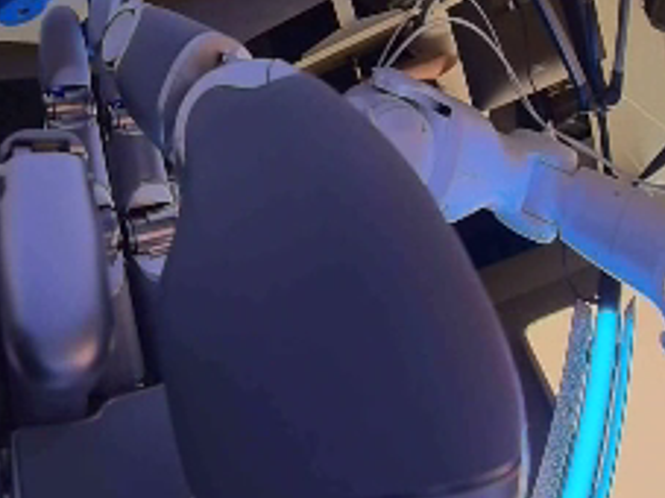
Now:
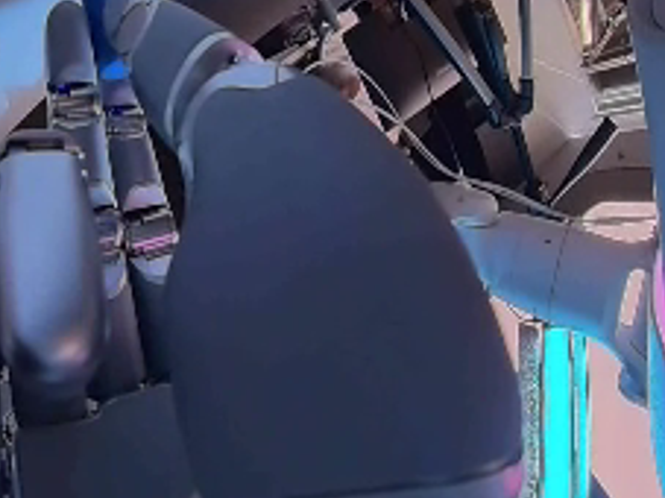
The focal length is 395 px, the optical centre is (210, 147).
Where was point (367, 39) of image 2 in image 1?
[472, 19]
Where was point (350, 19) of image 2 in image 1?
out of view
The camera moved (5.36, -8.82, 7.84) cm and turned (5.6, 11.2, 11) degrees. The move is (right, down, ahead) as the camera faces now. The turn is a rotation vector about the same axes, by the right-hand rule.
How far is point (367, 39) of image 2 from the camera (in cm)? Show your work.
Match in image 1: (472, 19)
Lens distortion: too large to triangulate
Depth by eye: about 141.8 cm
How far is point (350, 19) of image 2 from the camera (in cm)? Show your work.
Match in image 1: out of view, so can't triangulate
Depth by eye: about 146.2 cm
